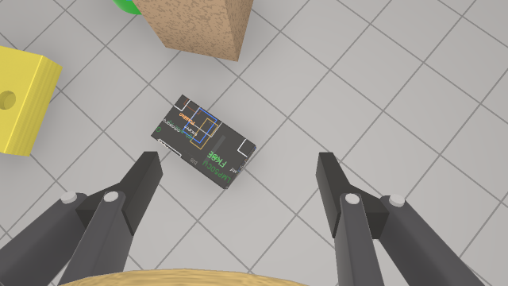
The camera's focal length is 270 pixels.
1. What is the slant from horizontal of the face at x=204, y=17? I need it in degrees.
90
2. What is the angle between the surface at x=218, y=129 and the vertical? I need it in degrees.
90
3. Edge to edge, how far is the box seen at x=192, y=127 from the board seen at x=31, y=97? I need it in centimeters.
8.2
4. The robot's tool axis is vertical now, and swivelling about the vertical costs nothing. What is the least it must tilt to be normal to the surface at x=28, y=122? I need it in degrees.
90
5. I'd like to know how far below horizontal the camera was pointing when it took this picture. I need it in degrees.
81
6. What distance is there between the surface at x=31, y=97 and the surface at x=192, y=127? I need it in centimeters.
10.6
